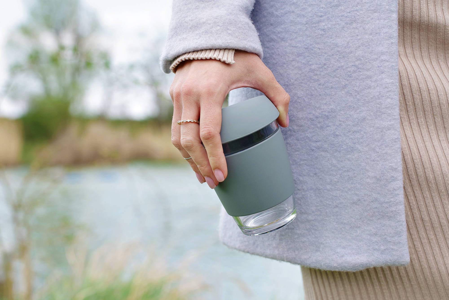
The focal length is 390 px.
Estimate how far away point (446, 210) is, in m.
0.431
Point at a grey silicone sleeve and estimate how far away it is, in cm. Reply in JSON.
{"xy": [256, 178], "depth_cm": 38.0}
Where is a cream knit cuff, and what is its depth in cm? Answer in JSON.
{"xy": [205, 55], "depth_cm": 38.6}
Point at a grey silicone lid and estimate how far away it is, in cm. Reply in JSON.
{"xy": [246, 117], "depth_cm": 36.8}
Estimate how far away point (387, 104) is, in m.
0.408
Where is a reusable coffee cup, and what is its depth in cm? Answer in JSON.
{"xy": [256, 168], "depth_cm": 37.7}
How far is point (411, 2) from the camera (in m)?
0.438
